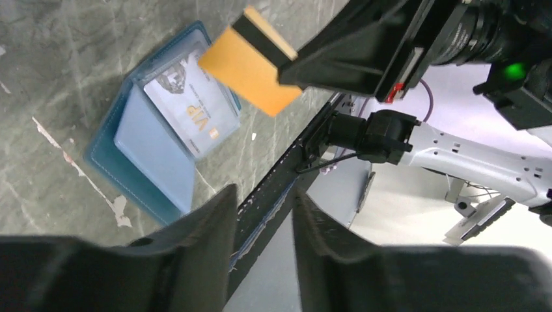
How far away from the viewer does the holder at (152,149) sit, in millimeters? 200 mm
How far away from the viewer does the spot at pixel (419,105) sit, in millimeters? 724 mm
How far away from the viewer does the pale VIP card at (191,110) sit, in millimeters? 240 mm
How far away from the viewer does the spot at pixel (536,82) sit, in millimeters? 229 mm
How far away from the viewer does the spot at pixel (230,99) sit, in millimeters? 264 mm
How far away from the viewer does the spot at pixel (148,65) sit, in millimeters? 212 mm
